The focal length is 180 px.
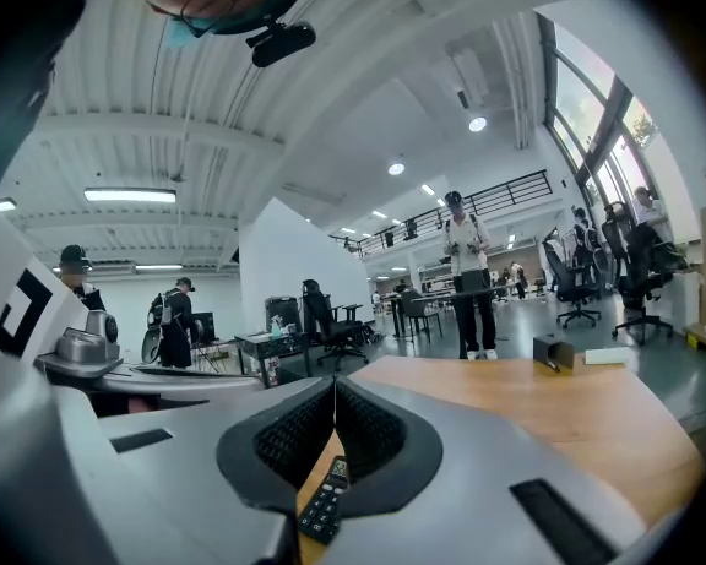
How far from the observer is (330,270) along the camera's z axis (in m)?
4.548

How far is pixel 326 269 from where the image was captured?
4467 millimetres

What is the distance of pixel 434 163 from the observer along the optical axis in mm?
5355

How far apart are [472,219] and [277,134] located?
2.139m

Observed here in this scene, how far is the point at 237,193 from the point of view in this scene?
88.16 inches

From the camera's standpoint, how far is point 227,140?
1226 millimetres

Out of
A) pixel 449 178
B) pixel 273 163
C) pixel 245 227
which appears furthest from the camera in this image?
pixel 449 178

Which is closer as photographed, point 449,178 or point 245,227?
point 245,227

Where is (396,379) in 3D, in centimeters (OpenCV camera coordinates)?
(17.3, 37.5, 66.3)

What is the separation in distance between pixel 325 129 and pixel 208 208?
225.8 centimetres

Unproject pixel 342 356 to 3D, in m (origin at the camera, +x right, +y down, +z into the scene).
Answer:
(-0.129, 0.962, 2.310)

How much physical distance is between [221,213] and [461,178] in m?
6.763

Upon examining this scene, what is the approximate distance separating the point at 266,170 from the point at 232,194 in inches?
30.98

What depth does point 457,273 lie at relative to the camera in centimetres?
168.6

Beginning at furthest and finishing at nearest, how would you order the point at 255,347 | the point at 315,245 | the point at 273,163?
the point at 315,245 → the point at 273,163 → the point at 255,347

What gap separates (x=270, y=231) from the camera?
3369 millimetres

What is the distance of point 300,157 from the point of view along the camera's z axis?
169.3 cm

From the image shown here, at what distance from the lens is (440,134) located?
435.2 centimetres

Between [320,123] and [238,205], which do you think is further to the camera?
[238,205]

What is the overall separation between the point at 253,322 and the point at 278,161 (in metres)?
2.351

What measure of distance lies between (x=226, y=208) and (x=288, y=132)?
175.4cm

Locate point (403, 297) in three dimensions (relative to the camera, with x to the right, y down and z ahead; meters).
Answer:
(0.769, 0.219, 2.754)

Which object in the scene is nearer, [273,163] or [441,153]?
[273,163]
